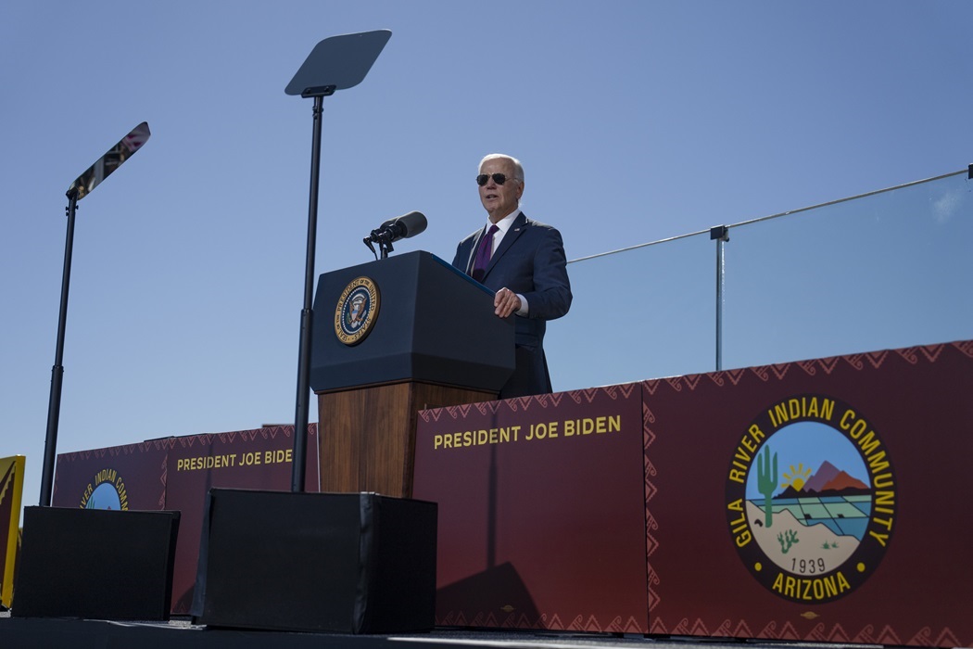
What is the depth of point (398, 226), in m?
3.910
